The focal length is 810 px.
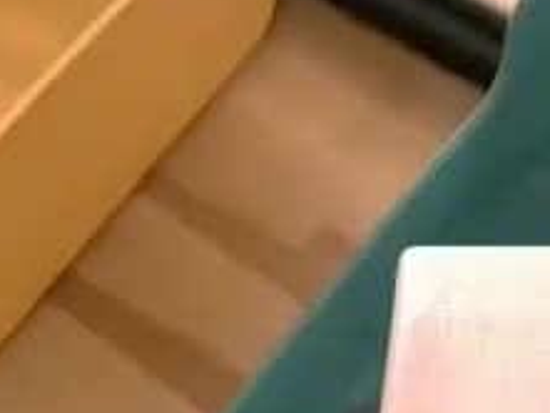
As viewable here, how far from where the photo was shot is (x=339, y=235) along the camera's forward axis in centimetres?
26.3

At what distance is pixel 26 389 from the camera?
0.843ft

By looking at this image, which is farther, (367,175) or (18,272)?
(367,175)

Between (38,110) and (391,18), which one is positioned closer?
(38,110)

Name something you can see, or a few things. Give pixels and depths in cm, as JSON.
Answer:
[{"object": "pale tan wooden block", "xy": [516, 404], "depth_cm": 8.3}]

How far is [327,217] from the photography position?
26.6 centimetres

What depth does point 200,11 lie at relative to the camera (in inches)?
9.62

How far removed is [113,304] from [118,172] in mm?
41

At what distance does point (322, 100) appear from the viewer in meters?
0.286

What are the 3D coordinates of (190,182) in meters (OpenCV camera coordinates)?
(-0.026, -0.007, 0.279)

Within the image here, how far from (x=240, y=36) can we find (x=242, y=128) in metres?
0.030

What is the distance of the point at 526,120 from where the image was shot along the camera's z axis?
0.233 metres

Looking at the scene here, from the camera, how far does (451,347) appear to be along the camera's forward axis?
0.090 meters

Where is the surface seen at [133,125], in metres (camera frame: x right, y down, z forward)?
(-0.039, -0.023, 0.250)

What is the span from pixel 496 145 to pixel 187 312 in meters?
0.108

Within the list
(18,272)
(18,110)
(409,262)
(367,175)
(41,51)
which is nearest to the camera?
(409,262)

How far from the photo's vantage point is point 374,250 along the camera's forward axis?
205mm

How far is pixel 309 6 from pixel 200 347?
0.429 ft
